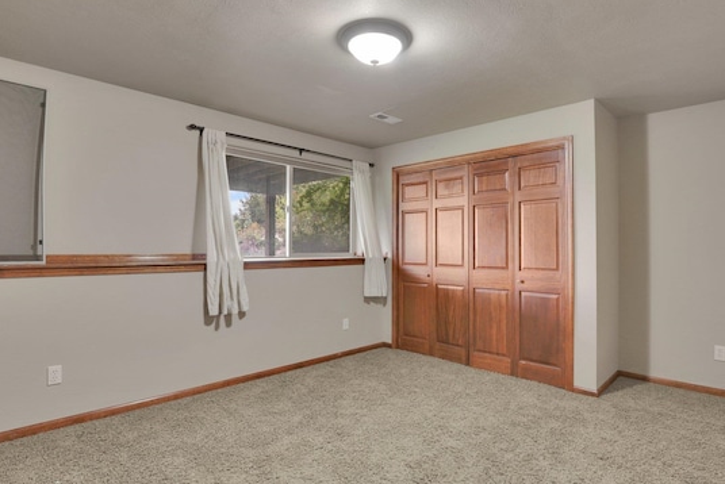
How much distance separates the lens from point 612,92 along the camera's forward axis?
3199mm

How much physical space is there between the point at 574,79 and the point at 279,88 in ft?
6.95

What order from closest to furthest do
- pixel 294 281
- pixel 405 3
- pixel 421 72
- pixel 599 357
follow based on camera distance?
1. pixel 405 3
2. pixel 421 72
3. pixel 599 357
4. pixel 294 281

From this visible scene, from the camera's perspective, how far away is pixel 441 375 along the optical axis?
12.9 ft

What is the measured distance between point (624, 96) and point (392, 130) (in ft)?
6.70

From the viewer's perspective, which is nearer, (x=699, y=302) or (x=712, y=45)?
(x=712, y=45)

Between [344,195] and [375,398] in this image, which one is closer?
[375,398]

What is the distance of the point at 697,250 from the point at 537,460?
7.84 ft

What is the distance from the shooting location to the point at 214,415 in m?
3.06

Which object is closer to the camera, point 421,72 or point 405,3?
point 405,3

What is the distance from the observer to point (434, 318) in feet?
15.0

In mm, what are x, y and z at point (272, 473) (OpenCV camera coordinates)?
(-468, 1213, 2272)

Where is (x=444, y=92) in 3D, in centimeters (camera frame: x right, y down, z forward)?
(63, -114, 325)

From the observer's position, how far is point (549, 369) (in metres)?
3.64

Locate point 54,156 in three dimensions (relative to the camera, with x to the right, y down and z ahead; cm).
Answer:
(-206, -58, 297)

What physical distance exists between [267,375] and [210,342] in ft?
2.10

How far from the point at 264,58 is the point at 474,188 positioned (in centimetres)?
235

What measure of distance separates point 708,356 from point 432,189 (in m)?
2.81

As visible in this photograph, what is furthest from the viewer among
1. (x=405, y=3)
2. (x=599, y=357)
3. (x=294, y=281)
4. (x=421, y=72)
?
(x=294, y=281)

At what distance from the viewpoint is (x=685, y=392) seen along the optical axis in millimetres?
3401

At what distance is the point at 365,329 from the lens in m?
4.92

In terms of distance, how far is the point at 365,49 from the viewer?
93.9 inches

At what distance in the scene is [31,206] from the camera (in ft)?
9.44
